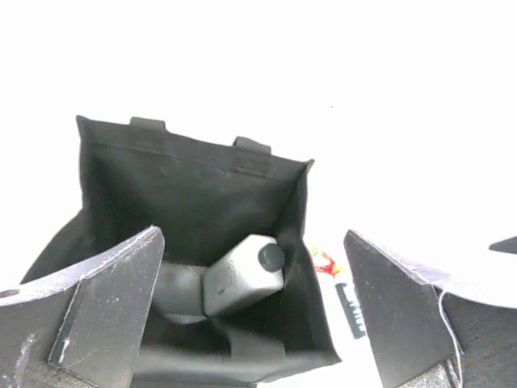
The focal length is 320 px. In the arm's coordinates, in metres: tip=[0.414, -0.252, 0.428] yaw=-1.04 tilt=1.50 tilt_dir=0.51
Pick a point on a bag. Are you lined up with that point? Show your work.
Bag: pixel (208, 194)
Going straight down, the gripper lands at: (196, 365)
Gap right in the image ~ -0.018 m (measured in the arm's xy plane; from this camera angle, the point appears right of the landing spot)
Gap up in the image ~ 0.171 m
Image right, in the arm's axes = (cos(yaw), sin(yaw)) = (cos(-1.04), sin(-1.04)) = (0.506, -0.862)
Image up, in the arm's axes = (-sin(yaw), cos(yaw)) = (0.862, 0.506)
Move = gap right * image right + gap up * image up = -0.018 * (0.506, -0.862) + 0.171 * (0.862, 0.506) = (0.138, 0.102) m
Target = tip + move = (0.414, -0.252) + (0.138, 0.102) = (0.552, -0.150) m
Length of the move = sqrt(0.138**2 + 0.102**2) = 0.172 m
Lined up (within 0.02 m)? 0.172 >= 0.02, so no
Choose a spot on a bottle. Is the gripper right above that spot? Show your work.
Bottle: pixel (246, 275)
Going straight down, the gripper lands at: (196, 365)
Gap right in the image ~ 0.048 m
Gap up in the image ~ 0.094 m
Image right, in the arm's axes = (cos(yaw), sin(yaw)) = (cos(-1.04), sin(-1.04)) = (0.506, -0.862)
Image up, in the arm's axes = (-sin(yaw), cos(yaw)) = (0.862, 0.506)
Move = gap right * image right + gap up * image up = 0.048 * (0.506, -0.862) + 0.094 * (0.862, 0.506) = (0.105, 0.006) m
Target = tip + move = (0.414, -0.252) + (0.105, 0.006) = (0.519, -0.246) m
Length of the move = sqrt(0.105**2 + 0.006**2) = 0.105 m
Lined up (within 0.02 m)? 0.105 >= 0.02, so no
